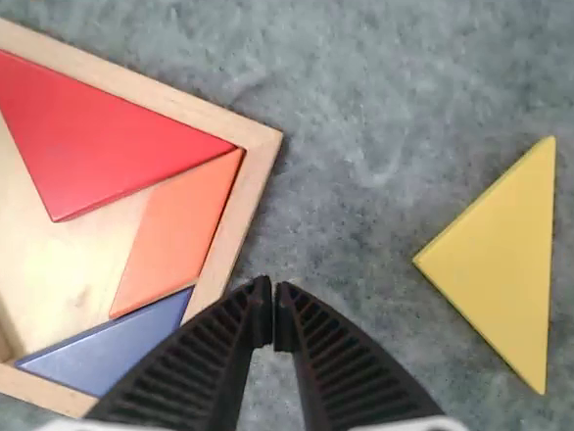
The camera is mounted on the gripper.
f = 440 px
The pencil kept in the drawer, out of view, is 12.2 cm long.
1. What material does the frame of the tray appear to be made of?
Light-coloured wood
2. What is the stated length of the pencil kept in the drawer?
12.2 cm
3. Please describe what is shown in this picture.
A tray holding red, orange and blue puzzle pieces lies on a mottled grey surface, with a yellow triangular piece to its right and a dark ribbed gripper at the bottom edge.
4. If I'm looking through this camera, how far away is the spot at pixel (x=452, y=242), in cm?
16.0cm
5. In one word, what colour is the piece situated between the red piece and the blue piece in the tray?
Orange
